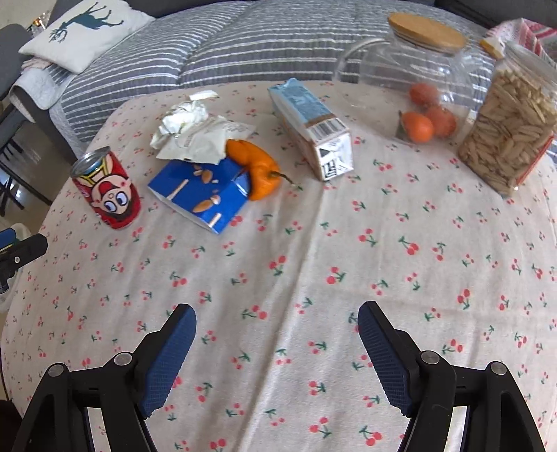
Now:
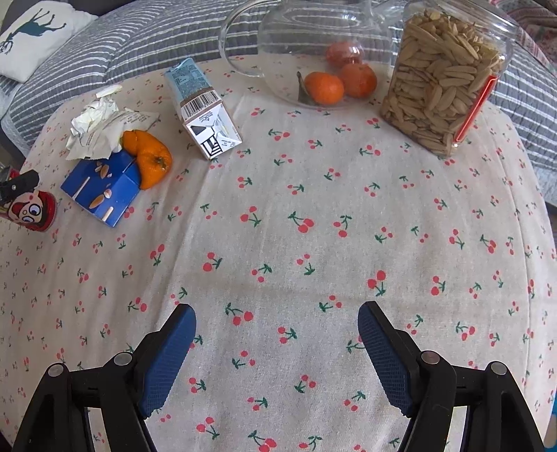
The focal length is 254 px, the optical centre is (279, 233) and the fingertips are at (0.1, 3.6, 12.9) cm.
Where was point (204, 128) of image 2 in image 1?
[328, 152]
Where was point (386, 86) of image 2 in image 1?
[465, 130]
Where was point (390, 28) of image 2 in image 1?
[469, 75]
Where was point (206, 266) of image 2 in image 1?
[329, 279]
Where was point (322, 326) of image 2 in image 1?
[426, 333]
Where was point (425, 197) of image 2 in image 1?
[495, 231]
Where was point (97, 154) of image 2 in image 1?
[201, 158]
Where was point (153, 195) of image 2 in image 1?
[263, 207]
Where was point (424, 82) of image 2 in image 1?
[499, 133]
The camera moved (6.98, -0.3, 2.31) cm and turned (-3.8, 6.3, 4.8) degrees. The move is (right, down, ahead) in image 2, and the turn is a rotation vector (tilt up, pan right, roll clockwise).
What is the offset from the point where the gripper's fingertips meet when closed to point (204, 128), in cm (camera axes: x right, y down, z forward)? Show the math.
Match in image 1: (328, 152)
Lens distortion: too large to triangulate
Depth: about 17.4 cm
Right of the camera: about -5.7 cm
Down from the camera: about -7.9 cm
From the fingertips = (right, down, depth) - fingertips = (-5.7, -7.9, 17.4) - (0.1, 3.6, 12.9) = (-5.8, -11.5, 4.5) cm
Is that point where the fingertips would close? no
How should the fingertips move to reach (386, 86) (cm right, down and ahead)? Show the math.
Match in image 1: (465, 130)
Lens distortion: too large to triangulate
Depth: about 20.8 cm
Right of the camera: about 10.8 cm
Down from the camera: about -14.9 cm
From the fingertips = (right, down, depth) - fingertips = (10.8, -14.9, 20.8) - (0.1, 3.6, 12.9) = (10.7, -18.5, 7.9) cm
Is that point where the fingertips would close? no
